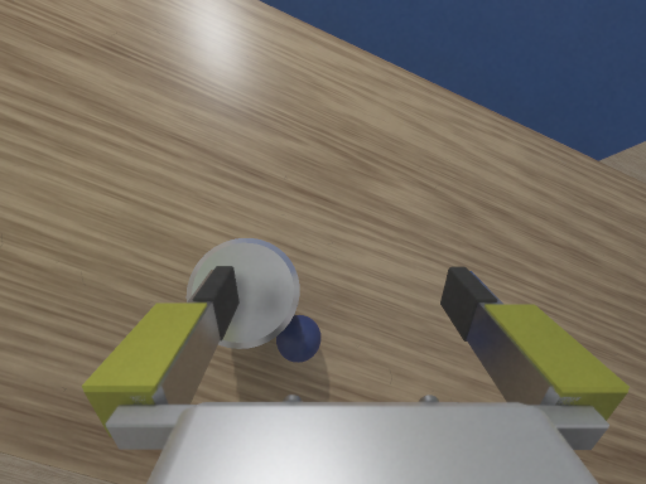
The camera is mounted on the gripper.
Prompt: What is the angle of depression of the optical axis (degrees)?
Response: 74°

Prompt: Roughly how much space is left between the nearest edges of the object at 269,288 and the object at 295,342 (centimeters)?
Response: 0.5 centimetres

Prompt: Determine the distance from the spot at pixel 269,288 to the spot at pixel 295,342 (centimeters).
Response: 9.4 centimetres

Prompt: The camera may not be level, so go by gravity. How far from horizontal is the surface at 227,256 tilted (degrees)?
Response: 0°

